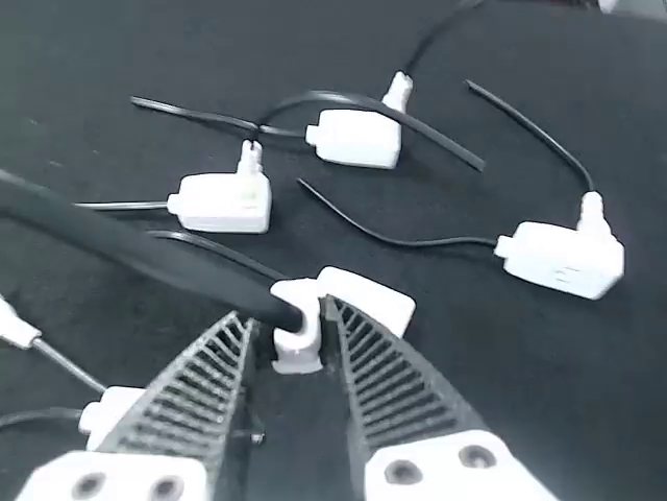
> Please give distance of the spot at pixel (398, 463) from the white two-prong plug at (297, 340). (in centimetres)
5.0 cm.
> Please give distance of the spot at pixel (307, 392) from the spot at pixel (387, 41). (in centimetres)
27.3 cm.
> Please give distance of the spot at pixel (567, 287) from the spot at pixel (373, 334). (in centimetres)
17.5 cm.
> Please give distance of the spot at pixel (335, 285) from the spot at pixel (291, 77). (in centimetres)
18.4 cm.
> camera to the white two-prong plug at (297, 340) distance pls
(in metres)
0.120 m.
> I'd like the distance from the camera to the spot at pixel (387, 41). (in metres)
0.368 m.
